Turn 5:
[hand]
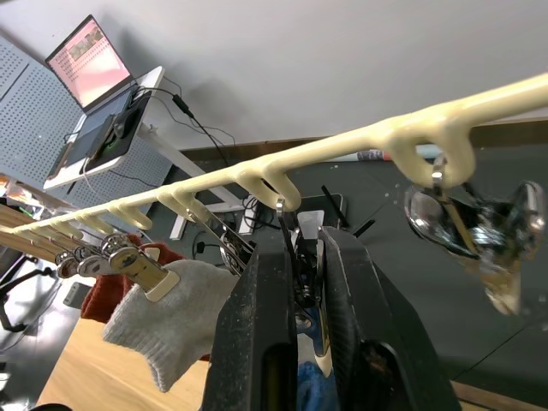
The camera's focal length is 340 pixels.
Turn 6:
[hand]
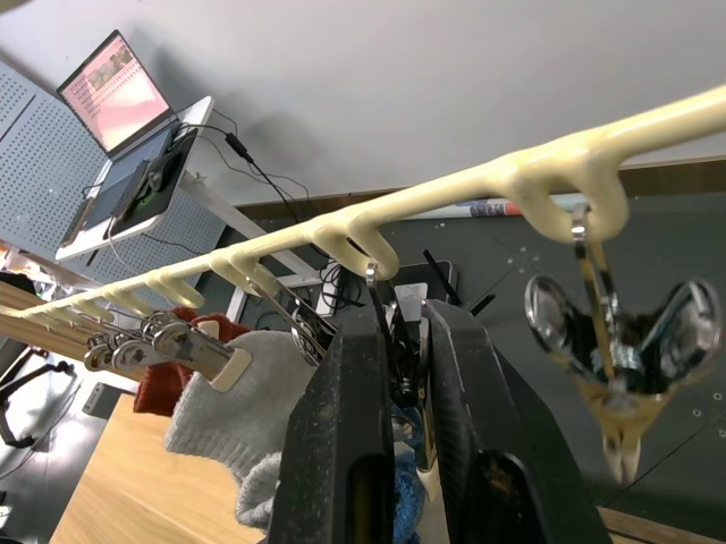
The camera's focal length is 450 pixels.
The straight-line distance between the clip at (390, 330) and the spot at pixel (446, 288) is 979 millimetres.
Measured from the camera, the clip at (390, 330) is 88 millimetres away.
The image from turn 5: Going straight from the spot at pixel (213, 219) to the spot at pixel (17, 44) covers 1840 millimetres.
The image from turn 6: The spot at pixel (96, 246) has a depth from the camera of 1067 millimetres.
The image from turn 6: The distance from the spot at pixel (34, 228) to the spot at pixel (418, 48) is 1383 millimetres.
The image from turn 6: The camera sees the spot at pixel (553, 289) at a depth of 99 millimetres.
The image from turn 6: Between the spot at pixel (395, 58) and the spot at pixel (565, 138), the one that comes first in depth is the spot at pixel (565, 138).
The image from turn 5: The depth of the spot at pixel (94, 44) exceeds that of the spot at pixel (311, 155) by 1014 millimetres.
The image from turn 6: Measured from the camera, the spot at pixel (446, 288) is 1048 millimetres away.
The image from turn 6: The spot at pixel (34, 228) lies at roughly 1465 millimetres from the camera.
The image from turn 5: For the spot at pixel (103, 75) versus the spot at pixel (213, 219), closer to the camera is the spot at pixel (213, 219).
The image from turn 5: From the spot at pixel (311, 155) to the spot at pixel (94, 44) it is 1292 millimetres.
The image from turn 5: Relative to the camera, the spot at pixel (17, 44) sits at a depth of 1422 millimetres.
